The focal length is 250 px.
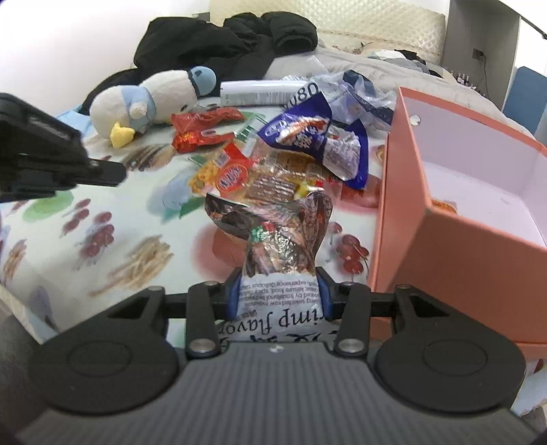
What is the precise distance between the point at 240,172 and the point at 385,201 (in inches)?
6.71

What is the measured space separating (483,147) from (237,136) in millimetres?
412

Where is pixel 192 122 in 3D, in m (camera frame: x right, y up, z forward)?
(-0.151, 0.159, 0.415)

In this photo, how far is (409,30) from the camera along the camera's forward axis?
1304 millimetres

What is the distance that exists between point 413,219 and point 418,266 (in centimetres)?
2.3

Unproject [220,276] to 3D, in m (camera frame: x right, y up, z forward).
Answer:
(-0.048, -0.054, 0.205)

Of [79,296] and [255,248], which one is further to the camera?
[79,296]

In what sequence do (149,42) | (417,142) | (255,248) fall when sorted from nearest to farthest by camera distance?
(255,248) < (417,142) < (149,42)

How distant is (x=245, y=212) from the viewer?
141 mm

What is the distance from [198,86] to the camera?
0.448m

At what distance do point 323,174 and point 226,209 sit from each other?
210mm

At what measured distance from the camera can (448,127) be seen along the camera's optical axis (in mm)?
323

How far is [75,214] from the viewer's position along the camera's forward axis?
250mm

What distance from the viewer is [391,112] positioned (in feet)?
1.359

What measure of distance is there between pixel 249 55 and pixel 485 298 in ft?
2.433

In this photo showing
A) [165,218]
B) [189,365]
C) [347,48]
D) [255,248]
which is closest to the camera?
[189,365]

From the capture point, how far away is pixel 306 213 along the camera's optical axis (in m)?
0.143

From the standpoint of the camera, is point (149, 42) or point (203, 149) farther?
point (149, 42)

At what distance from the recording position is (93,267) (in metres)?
0.195

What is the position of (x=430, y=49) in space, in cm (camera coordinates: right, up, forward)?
(114.4, 121.0, 134.6)

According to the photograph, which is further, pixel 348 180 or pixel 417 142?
pixel 417 142

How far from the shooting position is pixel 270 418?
3.5 cm

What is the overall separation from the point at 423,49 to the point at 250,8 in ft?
4.341
